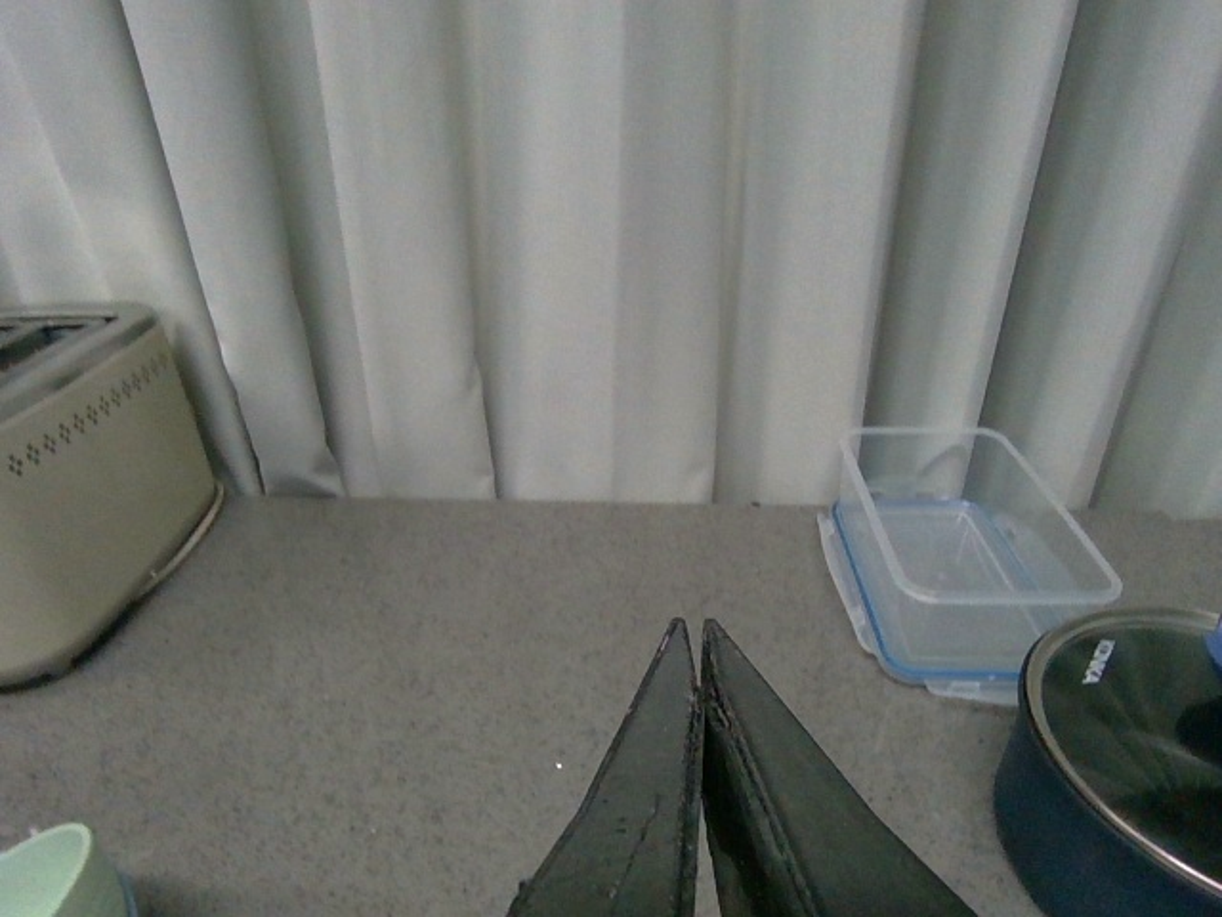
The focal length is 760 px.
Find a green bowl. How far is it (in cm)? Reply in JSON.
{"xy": [58, 874], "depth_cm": 30.2}
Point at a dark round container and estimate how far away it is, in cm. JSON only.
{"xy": [1131, 841], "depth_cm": 30.0}
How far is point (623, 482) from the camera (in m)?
0.658
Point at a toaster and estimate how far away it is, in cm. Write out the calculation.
Pixel: (111, 491)
Edge pixels: (111, 306), (111, 623)
Apparent size = 623 - 306 = 317 px
Actual size ≈ 23.8 cm
Distance = focal length * actual size / apparent size = 760 * 23.8 / 317 = 57.1 cm
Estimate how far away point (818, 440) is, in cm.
63.3
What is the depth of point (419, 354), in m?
0.606
